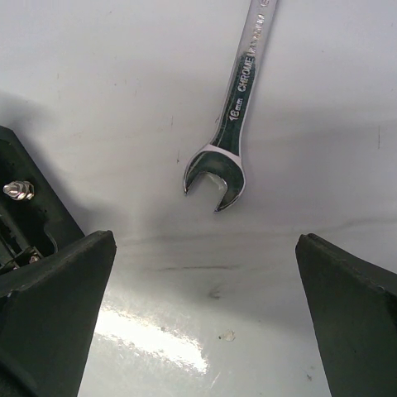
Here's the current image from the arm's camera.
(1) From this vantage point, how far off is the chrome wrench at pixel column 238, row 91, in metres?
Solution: 0.174
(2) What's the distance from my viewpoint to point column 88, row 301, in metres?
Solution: 0.121
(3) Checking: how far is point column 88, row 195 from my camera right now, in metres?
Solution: 0.182
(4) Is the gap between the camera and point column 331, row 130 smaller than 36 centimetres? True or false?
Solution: true
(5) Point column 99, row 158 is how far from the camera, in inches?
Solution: 7.2
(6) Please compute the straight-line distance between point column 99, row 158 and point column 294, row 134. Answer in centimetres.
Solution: 10.7
